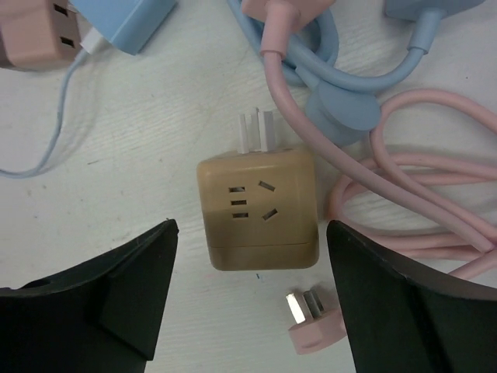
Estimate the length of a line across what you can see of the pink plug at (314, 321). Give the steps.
True span ≈ 3.5 cm
Endpoints: (308, 291), (321, 349)
Span in pixels = √((321 - 308)² + (349 - 291)²) = 59 px
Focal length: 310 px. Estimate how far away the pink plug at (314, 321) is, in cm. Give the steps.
Distance = focal length × true span / span in pixels = 310 × 3.5 / 59 = 18.4 cm
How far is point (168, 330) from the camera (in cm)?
23.8
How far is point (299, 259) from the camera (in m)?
0.15
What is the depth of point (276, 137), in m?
0.19
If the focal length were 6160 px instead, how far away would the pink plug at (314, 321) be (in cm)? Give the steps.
Distance = focal length × true span / span in pixels = 6160 × 3.5 / 59 = 365.4 cm
